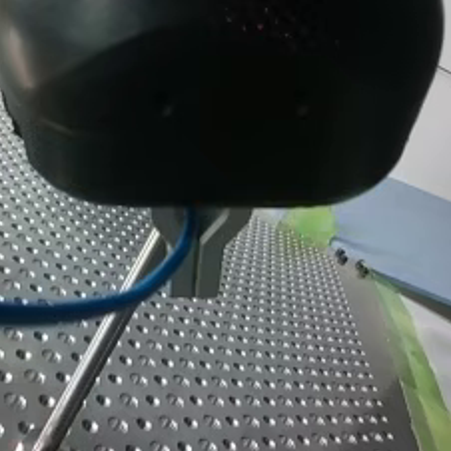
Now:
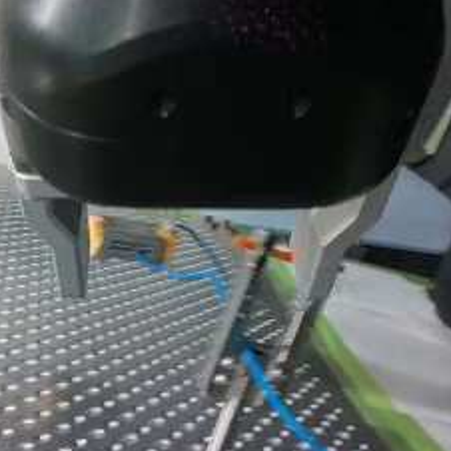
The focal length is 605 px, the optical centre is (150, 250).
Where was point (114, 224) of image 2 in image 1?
hidden
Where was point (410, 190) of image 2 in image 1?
out of view
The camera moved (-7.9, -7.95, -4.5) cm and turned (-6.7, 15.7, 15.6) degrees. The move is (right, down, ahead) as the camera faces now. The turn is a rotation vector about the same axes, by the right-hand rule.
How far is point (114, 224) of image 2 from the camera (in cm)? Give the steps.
Match in image 1: hidden, so can't triangulate
Depth by eye: about 41.5 cm
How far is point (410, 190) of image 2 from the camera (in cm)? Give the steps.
Match in image 1: out of view, so can't triangulate
Depth by eye: about 120.5 cm
